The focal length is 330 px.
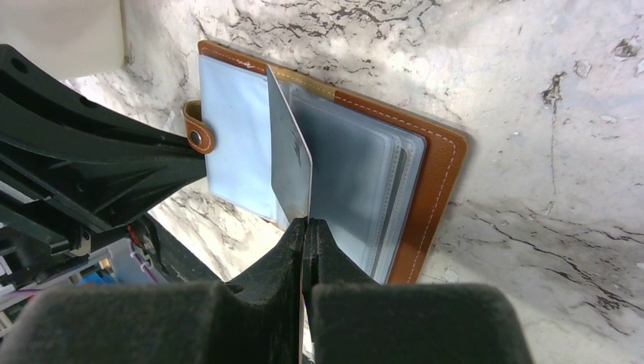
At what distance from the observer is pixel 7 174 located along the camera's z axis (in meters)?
0.149

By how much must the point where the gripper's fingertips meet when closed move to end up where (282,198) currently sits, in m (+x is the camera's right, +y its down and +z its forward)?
(-0.016, -0.011, 0.030)

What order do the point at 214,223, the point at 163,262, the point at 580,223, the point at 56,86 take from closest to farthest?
the point at 580,223 < the point at 56,86 < the point at 214,223 < the point at 163,262

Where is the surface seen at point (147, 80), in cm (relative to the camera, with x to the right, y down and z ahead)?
(-14.5, -8.5, 26.7)

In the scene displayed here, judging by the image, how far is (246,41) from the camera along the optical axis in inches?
6.70

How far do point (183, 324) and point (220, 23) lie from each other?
7.21 inches

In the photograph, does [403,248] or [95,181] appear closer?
[403,248]

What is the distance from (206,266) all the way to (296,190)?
0.250 m

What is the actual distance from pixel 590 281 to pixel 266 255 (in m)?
0.105

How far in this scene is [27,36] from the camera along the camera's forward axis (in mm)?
208

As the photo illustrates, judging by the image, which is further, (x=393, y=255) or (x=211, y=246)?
(x=211, y=246)

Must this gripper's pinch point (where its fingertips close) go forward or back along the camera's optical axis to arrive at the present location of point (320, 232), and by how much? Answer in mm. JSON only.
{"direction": "back", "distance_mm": 29}

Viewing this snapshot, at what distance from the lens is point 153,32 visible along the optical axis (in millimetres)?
229

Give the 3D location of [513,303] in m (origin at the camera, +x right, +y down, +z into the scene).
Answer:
(0.074, 0.047, 0.128)

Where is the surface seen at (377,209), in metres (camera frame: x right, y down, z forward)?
(0.023, 0.011, 0.143)

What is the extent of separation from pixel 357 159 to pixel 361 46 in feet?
0.147

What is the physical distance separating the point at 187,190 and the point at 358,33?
236 mm

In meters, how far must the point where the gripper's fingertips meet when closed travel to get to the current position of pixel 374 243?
0.031

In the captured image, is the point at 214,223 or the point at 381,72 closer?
the point at 381,72

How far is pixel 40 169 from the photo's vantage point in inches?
6.31

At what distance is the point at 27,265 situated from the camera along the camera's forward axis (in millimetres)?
386

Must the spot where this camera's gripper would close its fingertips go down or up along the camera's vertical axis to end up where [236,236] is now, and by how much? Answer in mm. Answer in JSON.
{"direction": "down", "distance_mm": 25}

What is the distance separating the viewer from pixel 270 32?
0.156 m

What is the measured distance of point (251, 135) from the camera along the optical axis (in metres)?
0.185

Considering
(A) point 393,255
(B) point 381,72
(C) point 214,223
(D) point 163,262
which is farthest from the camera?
(D) point 163,262

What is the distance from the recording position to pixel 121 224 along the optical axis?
8.27 inches

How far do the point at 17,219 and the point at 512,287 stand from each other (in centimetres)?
23.6
